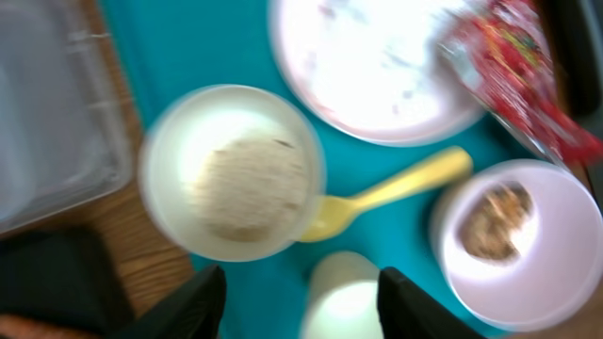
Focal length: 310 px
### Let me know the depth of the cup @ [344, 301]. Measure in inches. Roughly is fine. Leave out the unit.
7

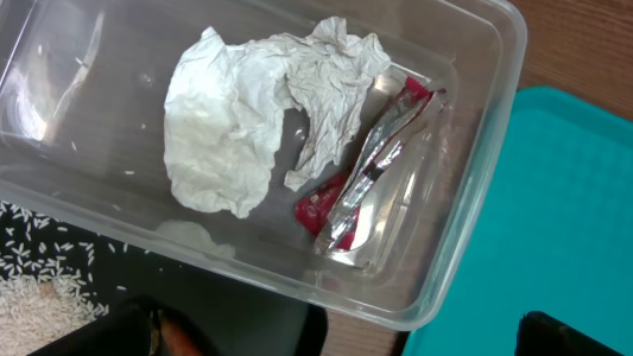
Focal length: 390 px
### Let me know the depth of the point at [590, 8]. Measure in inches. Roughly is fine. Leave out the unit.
13

